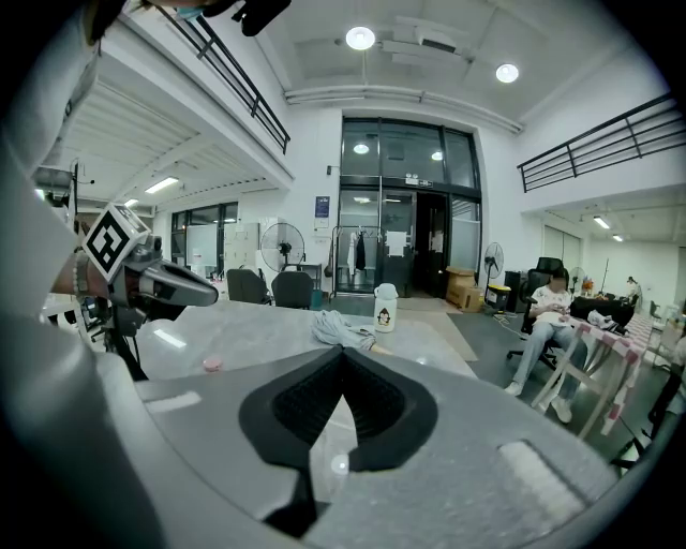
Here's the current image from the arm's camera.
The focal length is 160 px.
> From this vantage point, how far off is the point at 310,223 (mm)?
~3232 mm
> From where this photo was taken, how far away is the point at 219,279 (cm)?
~368.2 cm
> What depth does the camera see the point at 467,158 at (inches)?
~119.2 in
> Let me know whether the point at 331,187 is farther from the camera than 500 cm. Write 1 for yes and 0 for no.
0
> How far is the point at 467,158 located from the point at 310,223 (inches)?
~168.4 in
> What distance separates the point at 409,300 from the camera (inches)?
~130.6 in
